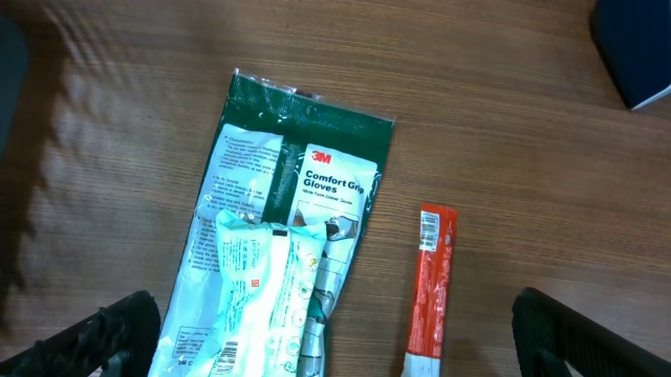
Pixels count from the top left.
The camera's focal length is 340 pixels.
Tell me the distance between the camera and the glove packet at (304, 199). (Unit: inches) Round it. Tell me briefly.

Maybe 11 inches.

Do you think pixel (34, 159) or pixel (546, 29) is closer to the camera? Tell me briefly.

Closer: pixel (34, 159)

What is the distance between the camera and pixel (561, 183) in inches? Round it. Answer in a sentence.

It's about 12 inches away.

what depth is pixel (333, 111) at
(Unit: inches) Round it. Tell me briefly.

Depth: 11 inches.

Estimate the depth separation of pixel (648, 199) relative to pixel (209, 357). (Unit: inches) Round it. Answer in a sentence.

Depth difference is 4 inches.

